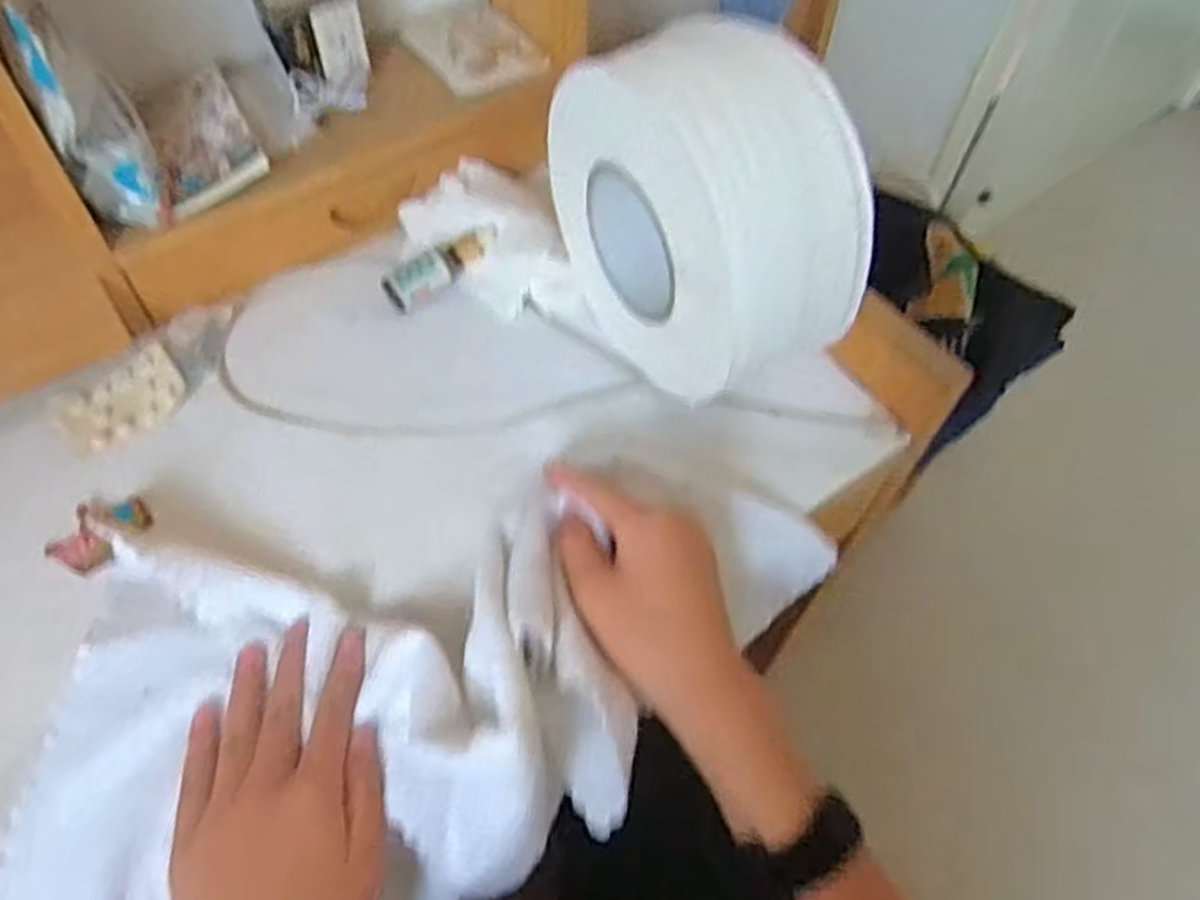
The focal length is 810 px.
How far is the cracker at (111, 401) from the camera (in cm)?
55.6
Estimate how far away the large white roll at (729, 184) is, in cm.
49.4
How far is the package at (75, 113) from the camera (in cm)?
50.4
